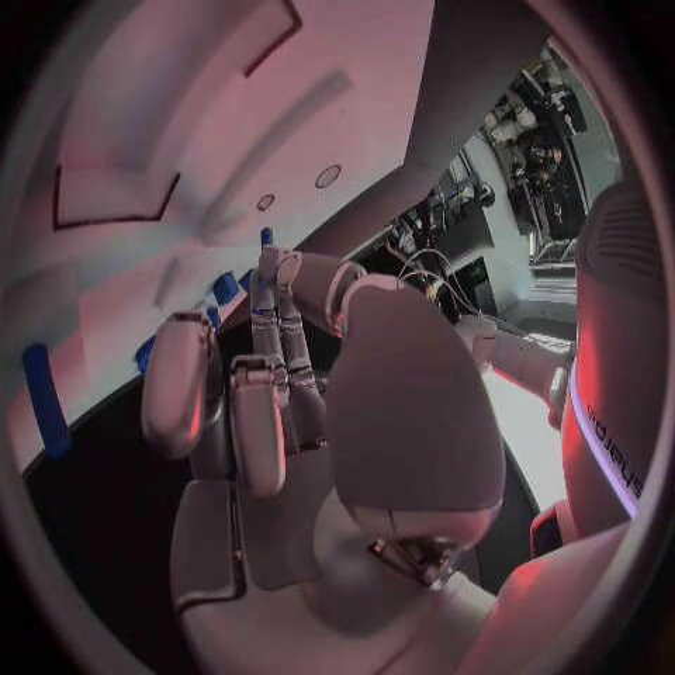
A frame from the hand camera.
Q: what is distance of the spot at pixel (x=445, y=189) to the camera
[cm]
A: 114.3 centimeters
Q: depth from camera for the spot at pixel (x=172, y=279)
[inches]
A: 4.0 inches
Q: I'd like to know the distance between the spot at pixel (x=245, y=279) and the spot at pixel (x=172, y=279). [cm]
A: 8.8 centimeters
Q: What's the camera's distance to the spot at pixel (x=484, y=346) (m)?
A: 0.390 meters
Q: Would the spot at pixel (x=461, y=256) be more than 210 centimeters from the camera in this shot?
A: No
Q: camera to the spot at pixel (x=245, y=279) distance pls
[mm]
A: 187 millimeters
